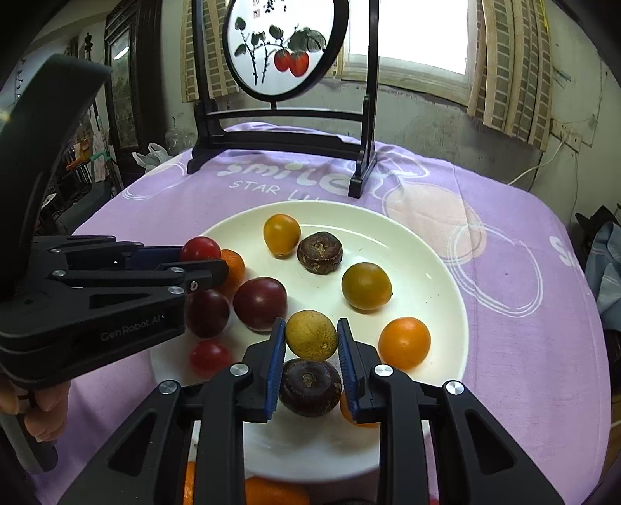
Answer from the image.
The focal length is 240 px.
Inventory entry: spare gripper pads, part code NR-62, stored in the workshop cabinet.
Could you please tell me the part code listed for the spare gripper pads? The part code listed for the spare gripper pads is NR-62.
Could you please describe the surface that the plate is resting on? The plate rests on a table covered with a light purple cloth that has white printed designs.
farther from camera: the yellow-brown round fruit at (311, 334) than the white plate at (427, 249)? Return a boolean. false
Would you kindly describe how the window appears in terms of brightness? The window is very bright and looks overexposed, with no view visible through it.
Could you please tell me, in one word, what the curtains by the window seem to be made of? Fabric
